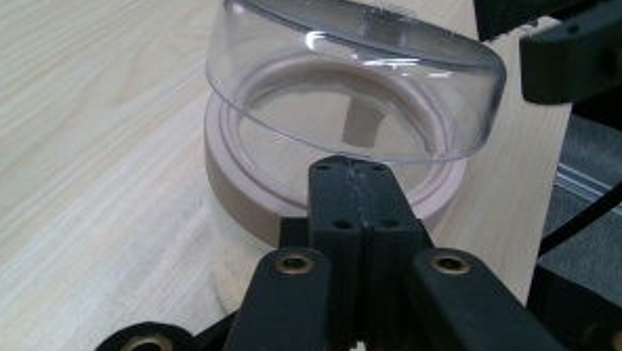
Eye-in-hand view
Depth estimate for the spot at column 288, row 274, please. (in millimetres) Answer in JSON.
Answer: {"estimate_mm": 72}
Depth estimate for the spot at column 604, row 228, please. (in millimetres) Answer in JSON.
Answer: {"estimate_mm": 1087}
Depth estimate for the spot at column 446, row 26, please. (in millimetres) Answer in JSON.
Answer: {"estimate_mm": 374}
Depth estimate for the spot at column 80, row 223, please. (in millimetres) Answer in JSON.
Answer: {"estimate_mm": 209}
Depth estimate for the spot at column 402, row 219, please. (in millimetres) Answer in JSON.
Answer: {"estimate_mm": 85}
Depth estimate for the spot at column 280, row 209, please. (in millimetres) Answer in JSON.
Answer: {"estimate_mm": 108}
